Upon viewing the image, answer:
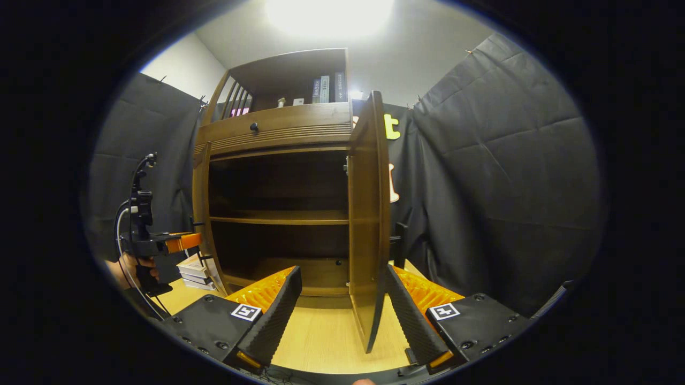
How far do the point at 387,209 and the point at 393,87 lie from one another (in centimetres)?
180.2

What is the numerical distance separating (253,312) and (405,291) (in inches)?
3.76

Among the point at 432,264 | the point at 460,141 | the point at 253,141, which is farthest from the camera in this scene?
the point at 432,264

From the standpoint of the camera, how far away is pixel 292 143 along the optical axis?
44.7 cm

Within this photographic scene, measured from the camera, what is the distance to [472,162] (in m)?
0.681

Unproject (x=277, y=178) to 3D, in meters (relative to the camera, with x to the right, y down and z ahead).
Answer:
(-0.333, -0.101, 0.816)

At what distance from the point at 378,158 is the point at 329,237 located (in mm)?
761

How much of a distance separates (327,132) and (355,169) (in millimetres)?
191

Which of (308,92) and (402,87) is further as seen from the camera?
(402,87)

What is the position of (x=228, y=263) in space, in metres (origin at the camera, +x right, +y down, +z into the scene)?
(-0.528, 0.346, 0.603)

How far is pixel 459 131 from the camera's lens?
2.455 ft

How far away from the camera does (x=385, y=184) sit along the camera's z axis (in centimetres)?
17.2

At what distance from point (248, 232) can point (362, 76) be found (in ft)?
6.070

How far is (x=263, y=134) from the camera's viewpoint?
1.467 ft

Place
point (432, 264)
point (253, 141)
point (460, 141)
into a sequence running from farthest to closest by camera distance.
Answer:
1. point (432, 264)
2. point (460, 141)
3. point (253, 141)

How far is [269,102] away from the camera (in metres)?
0.818

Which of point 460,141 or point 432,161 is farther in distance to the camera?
point 432,161

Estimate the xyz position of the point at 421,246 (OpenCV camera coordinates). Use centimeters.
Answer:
(59.9, 43.6, 117.6)

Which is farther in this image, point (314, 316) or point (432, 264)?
point (432, 264)

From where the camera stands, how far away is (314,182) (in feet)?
2.689

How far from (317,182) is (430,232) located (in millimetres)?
847

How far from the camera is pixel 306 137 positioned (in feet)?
1.472

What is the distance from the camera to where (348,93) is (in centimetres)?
47.5
